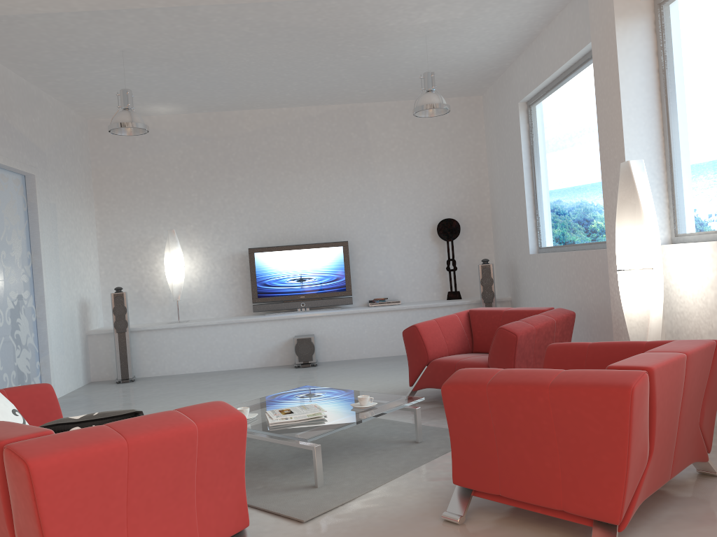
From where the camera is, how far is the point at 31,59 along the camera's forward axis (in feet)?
20.2

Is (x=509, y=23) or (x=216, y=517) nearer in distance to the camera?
(x=216, y=517)

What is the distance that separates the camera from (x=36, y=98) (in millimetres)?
6940

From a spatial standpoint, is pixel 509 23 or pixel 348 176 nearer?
pixel 509 23

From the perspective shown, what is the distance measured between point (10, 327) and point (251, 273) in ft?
10.00

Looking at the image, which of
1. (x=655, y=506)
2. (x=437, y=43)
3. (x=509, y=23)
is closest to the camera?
(x=655, y=506)

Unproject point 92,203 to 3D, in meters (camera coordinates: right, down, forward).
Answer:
(-3.62, -0.89, 8.43)

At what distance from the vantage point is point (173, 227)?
8580 millimetres

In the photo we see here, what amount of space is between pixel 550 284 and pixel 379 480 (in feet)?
13.0

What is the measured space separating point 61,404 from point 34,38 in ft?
11.9

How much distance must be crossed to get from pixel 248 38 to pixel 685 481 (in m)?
5.15

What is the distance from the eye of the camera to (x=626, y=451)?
2.35 m

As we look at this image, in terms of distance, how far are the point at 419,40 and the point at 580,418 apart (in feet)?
16.3

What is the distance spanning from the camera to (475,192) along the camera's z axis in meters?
8.84

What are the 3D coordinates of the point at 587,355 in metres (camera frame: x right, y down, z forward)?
(1.25, 0.48, 3.39)

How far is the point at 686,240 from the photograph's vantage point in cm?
438

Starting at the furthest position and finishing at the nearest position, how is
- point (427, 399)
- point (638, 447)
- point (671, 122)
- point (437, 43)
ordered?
point (437, 43)
point (427, 399)
point (671, 122)
point (638, 447)

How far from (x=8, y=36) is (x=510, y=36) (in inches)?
191

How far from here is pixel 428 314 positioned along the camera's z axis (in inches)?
323

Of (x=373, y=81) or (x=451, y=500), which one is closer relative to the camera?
(x=451, y=500)

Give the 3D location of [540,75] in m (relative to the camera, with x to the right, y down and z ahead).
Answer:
(1.93, -2.05, 6.58)

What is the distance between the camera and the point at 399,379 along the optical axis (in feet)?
21.3

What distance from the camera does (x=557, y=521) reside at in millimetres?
2796
